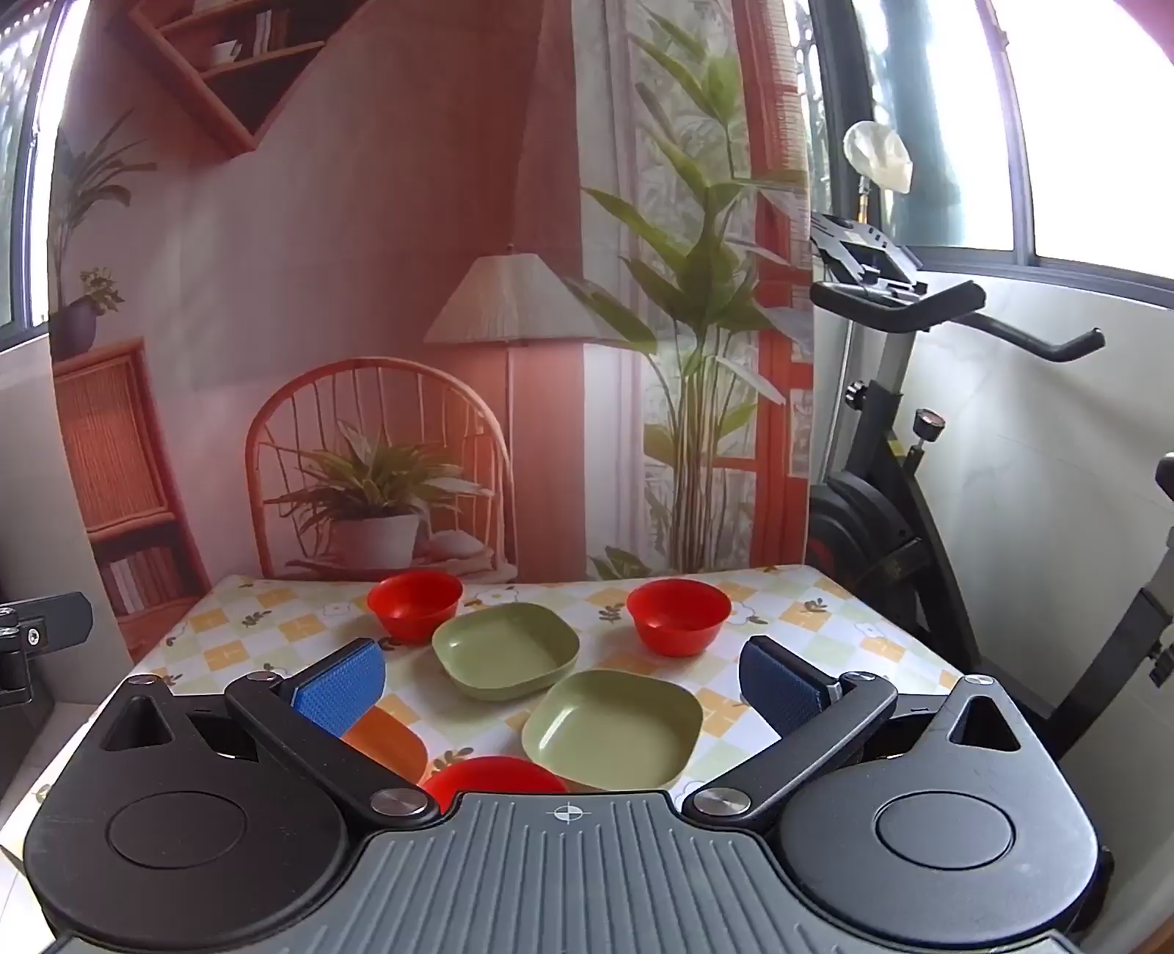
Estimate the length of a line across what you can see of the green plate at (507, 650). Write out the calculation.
Actual size ≈ 14.9 cm
Edges: (444, 668), (574, 631)
Apparent size = √((574 − 444)² + (668 − 631)²) = 135 px
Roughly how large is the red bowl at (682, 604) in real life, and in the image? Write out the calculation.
Actual size ≈ 11.0 cm
Edges: (632, 617), (727, 617)
Apparent size = 727 − 632 = 95 px
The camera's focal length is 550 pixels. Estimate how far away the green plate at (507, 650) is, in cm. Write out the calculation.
Depth = focal length × actual size / apparent size = 550 × 14.9 / 135 = 60.7 cm
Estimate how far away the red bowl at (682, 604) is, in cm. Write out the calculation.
Depth = focal length × actual size / apparent size = 550 × 11.0 / 95 = 63.7 cm
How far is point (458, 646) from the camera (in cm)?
60.4
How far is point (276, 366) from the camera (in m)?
0.693
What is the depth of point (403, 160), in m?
0.622
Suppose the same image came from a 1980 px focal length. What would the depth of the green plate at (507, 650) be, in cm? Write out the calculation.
Depth = focal length × actual size / apparent size = 1980 × 14.9 / 135 = 218.5 cm
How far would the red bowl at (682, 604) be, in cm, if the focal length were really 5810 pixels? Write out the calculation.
Depth = focal length × actual size / apparent size = 5810 × 11.0 / 95 = 672.7 cm
